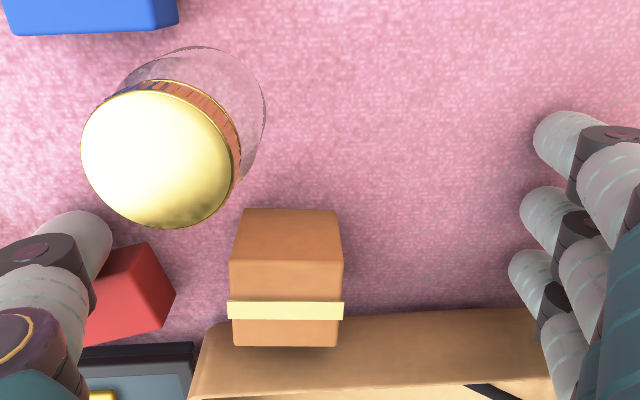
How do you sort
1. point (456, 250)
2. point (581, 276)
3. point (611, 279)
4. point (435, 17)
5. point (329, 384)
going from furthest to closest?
point (456, 250), point (329, 384), point (435, 17), point (581, 276), point (611, 279)

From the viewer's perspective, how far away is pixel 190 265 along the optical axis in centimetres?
22.4

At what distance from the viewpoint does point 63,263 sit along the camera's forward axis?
0.16 m

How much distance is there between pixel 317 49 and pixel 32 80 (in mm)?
124

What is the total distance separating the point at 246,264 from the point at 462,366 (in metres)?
0.12

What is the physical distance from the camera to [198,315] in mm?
241

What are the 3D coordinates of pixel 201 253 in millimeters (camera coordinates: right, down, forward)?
(-64, 29, 221)

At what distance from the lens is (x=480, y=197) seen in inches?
8.33

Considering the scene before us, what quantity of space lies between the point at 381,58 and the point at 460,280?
0.437 feet

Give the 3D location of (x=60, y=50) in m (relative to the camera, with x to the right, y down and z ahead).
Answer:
(-0.109, -0.063, 0.173)

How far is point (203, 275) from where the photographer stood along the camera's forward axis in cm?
22.8

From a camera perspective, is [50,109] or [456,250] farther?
[456,250]

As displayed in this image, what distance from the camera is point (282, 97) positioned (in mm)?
185

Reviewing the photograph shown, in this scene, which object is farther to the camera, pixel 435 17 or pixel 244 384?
pixel 244 384

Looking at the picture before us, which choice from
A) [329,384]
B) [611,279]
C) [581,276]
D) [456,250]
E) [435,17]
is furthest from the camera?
[456,250]

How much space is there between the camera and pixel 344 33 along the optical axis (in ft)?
0.57

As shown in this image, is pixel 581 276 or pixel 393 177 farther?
pixel 393 177

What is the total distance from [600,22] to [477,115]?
0.200 ft

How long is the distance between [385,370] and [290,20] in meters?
0.17

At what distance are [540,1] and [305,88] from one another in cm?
10.4

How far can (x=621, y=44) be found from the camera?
0.590ft

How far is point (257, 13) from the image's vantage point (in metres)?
0.17

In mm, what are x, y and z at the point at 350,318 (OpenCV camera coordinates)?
(17, 67, 232)
